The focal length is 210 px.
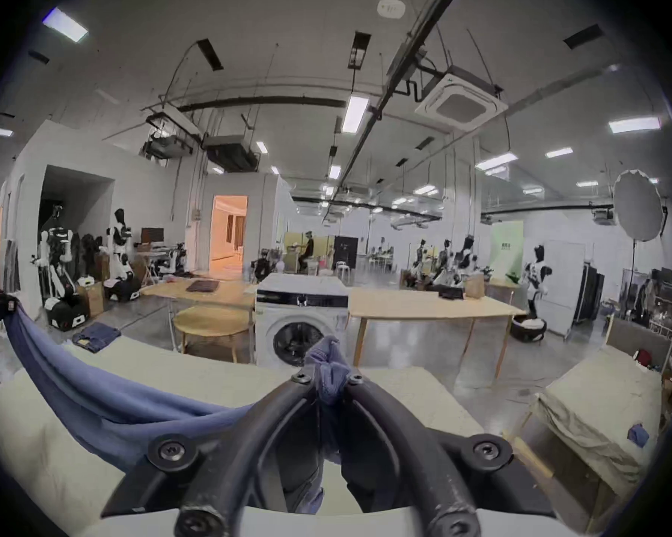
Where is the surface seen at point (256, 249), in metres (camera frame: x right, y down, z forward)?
(-2.292, -0.548, 5.915)

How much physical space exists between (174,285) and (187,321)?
1.036 ft

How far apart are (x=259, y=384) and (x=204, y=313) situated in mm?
1334

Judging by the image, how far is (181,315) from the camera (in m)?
1.554

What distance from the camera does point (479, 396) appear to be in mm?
1366

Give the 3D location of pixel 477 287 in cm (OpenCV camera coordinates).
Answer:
(150.0, 18.7, 194.0)

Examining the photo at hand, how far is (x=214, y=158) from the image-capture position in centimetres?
444.0

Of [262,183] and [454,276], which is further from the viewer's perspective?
[262,183]

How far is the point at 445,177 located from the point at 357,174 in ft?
12.308

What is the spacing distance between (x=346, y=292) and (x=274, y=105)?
6451 millimetres

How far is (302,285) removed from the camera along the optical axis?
4.720 ft

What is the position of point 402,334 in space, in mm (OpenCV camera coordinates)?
(966, 943, 2892)

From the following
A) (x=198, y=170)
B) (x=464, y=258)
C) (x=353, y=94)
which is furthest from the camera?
(x=198, y=170)

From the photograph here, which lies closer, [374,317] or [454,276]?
[374,317]

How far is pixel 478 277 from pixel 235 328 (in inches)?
94.02

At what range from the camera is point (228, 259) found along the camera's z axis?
6.053m

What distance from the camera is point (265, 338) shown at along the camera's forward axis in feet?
4.197

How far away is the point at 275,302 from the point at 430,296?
4.708 feet

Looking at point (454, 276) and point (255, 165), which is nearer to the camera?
point (454, 276)

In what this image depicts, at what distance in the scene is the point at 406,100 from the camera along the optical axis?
4299 mm

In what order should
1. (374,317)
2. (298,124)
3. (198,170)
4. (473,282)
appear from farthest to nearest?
(298,124), (198,170), (473,282), (374,317)

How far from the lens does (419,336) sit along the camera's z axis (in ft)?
9.103

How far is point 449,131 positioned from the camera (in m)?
5.272
